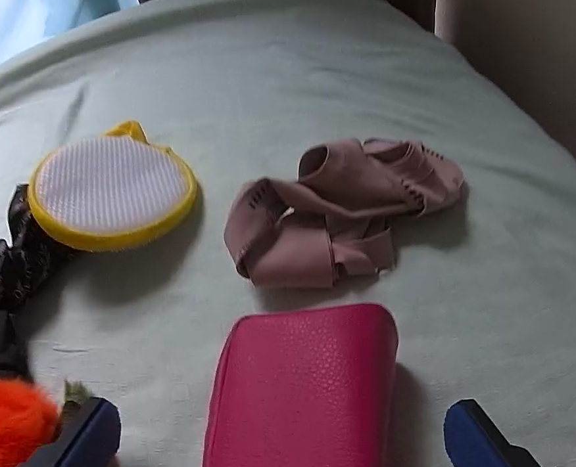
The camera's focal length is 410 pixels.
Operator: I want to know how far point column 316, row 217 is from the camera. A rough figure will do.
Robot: 20cm
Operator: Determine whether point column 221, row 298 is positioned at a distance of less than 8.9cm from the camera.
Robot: no
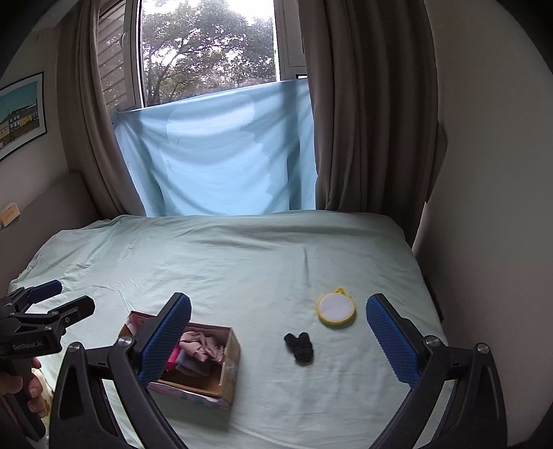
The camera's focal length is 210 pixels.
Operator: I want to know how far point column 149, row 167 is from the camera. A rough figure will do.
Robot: 114cm
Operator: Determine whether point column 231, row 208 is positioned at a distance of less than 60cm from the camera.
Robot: no
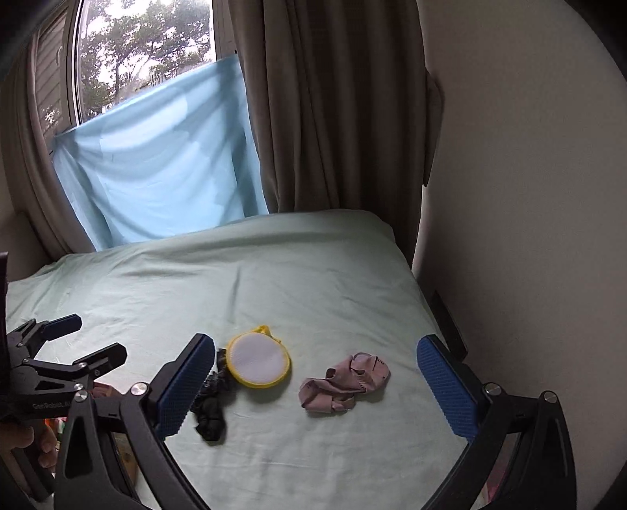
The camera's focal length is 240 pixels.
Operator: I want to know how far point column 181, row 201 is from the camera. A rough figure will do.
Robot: 94cm
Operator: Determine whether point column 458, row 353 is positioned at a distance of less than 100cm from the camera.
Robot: yes
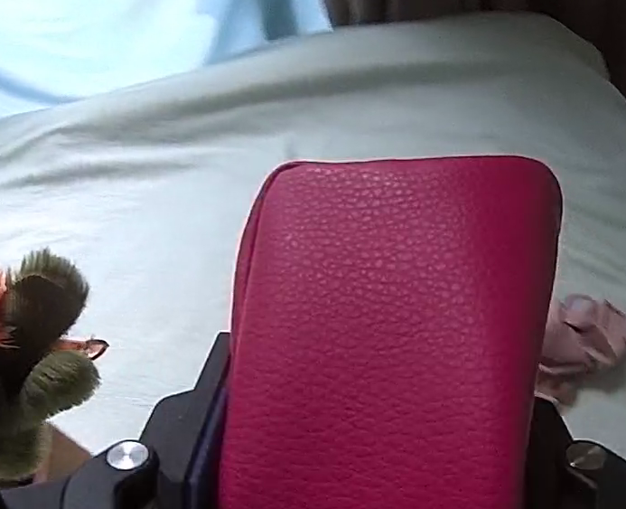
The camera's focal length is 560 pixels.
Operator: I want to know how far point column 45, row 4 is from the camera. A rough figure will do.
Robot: 95cm
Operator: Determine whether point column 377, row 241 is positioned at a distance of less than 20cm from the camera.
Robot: yes
